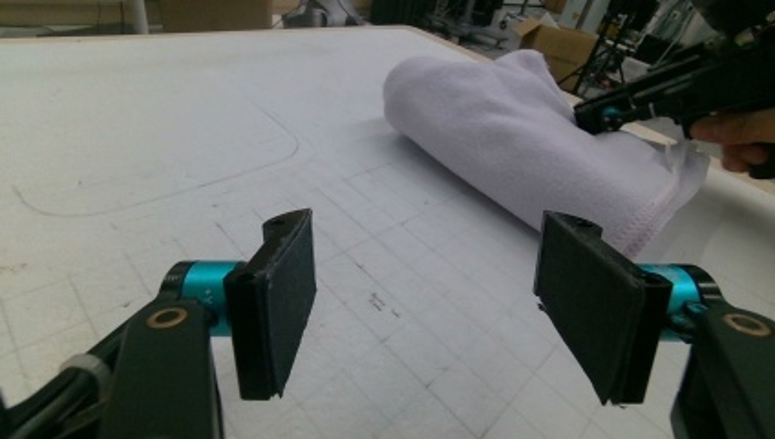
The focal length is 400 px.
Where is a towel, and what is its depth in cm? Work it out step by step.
Pixel: (510, 138)
Edges: (402, 62), (670, 219)
Apparent size = sqrt((670 - 402)**2 + (219 - 62)**2) = 311 px
True size ~ 18.3 cm
Depth = focal length * true size / apparent size = 400 * 18.3 / 311 = 23.5 cm
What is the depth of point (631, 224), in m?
0.194
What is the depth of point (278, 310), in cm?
7.4
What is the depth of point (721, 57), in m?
0.264
